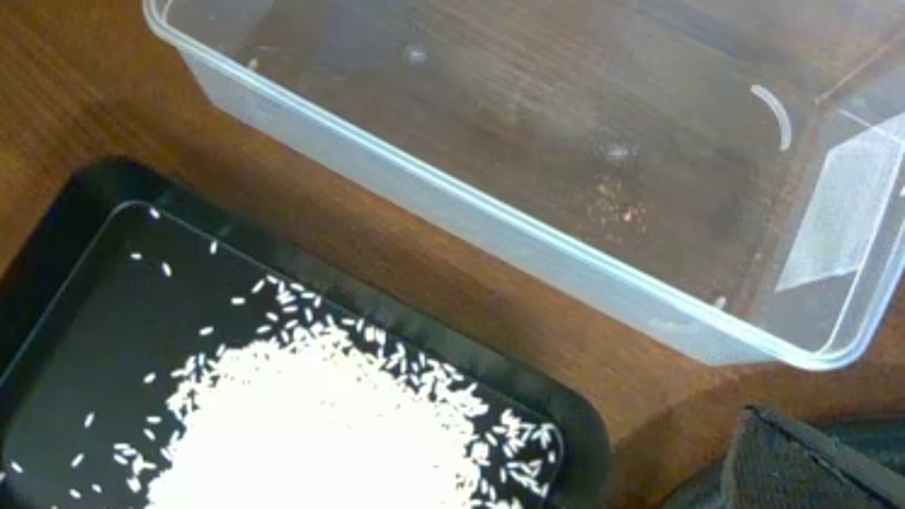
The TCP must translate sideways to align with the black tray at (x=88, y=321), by 12.9 cm left.
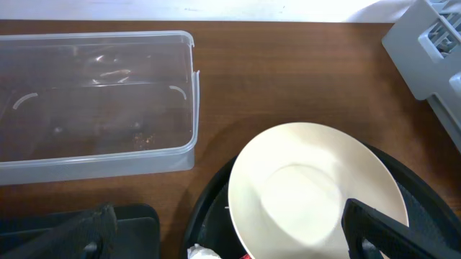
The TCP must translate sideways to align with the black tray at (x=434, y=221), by 27.7 cm right.
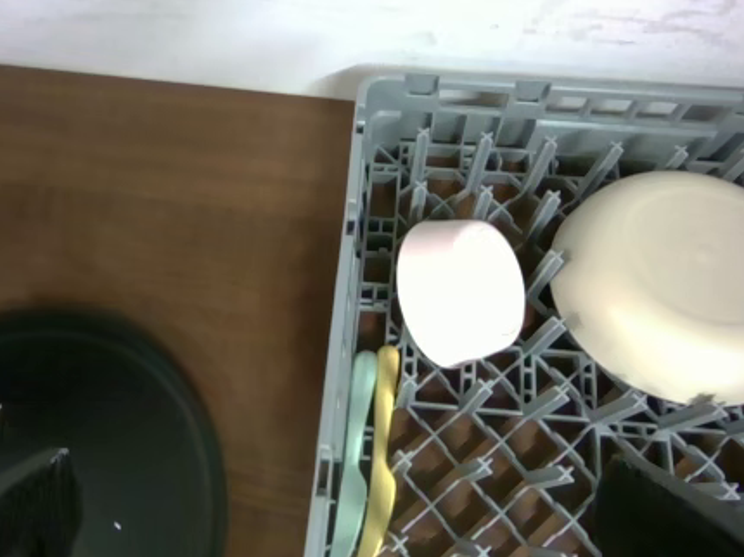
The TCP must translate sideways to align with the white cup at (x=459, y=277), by 8.6 cm right.
